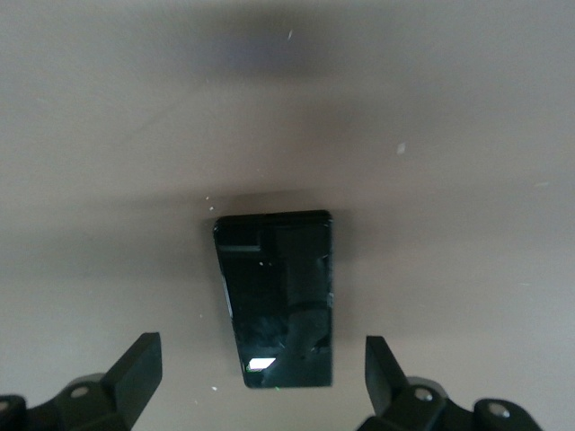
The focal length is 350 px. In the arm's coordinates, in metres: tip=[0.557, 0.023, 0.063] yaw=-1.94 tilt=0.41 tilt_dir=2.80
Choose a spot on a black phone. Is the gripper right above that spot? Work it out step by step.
Black phone: pixel (274, 256)
Where the gripper would land: (270, 263)
Error right in the image ≈ 0.003 m
Error up in the image ≈ 0.006 m
Image right, in the arm's axes = (cos(yaw), sin(yaw)) = (cos(-1.94), sin(-1.94)) = (-0.361, -0.933)
Image up, in the arm's axes = (-sin(yaw), cos(yaw)) = (0.933, -0.361)
Move = error right × image right + error up × image up = 0.003 × (-0.361, -0.933) + 0.006 × (0.933, -0.361) = (0.005, -0.005) m
Target = tip + move = (0.557, 0.023) + (0.005, -0.005) = (0.562, 0.018) m
Distance to move = √(0.005² + (-0.005)²) = 0.007 m
Lined up (within 0.02 m)? 0.007 < 0.02, so yes
